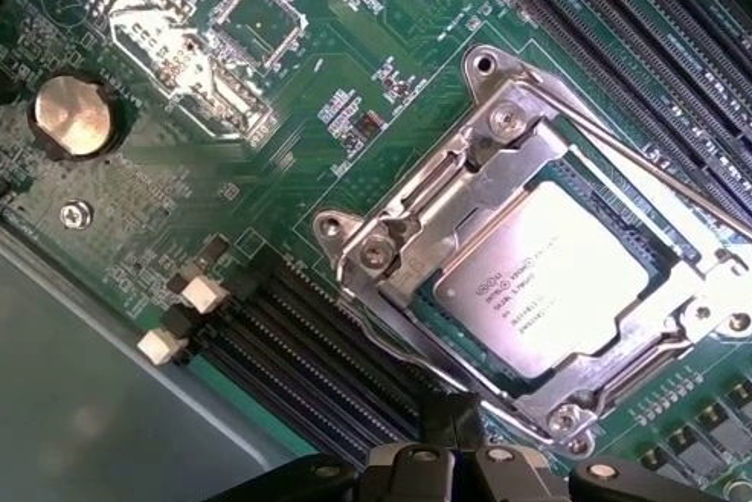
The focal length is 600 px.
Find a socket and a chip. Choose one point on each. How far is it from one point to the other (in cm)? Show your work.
Socket: at (374, 237), depth ≈ 15.3 cm
Chip: at (563, 283), depth ≈ 15.0 cm
Difference in the image plane ≈ 4.9 cm
Depth difference = 15.3 - 15.0 = 0.3 cm
Distance = √(difference in the image plane² + depth difference²) = √(4.9² + 0.3²) = 4.9 cm
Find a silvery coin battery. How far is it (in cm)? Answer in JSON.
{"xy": [75, 115], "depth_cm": 14.9}
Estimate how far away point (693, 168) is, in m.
0.14
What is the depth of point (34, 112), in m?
0.15
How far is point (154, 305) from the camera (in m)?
0.17
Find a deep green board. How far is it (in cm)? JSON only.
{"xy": [374, 35], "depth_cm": 14.3}
